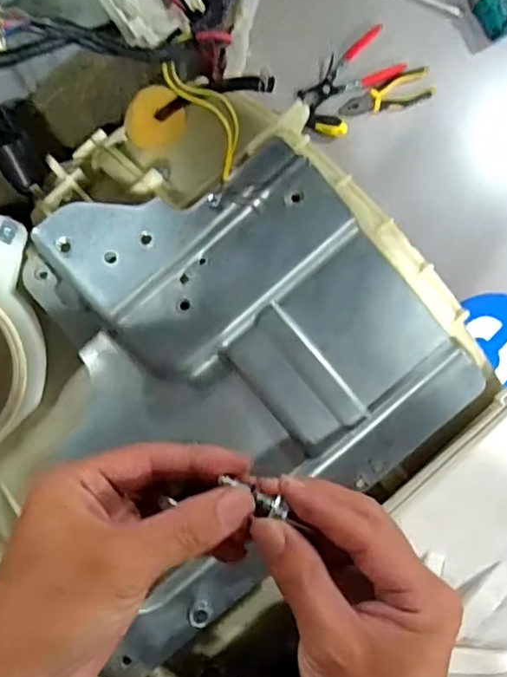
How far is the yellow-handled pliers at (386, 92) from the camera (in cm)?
103.8
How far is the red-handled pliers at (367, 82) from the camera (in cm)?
102.7
